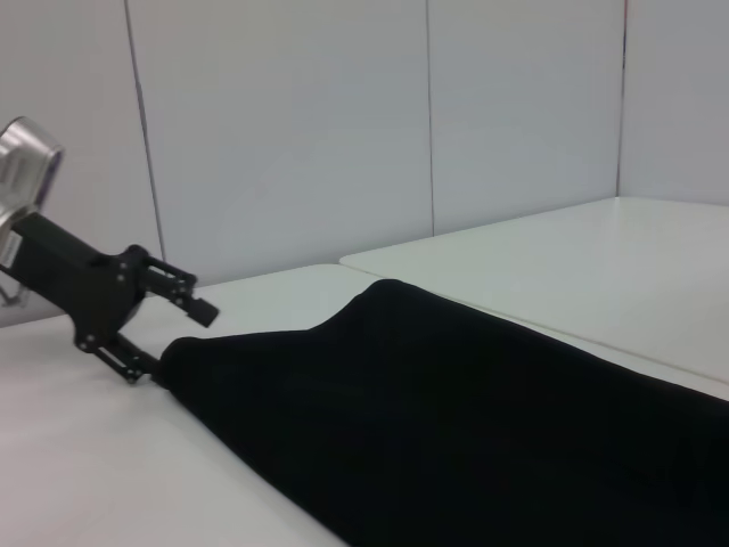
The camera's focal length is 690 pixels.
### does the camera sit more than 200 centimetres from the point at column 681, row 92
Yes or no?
No.

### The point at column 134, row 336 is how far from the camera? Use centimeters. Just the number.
63.1

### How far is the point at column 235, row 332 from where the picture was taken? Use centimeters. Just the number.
62.5

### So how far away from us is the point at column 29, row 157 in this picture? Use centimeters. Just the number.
51.6

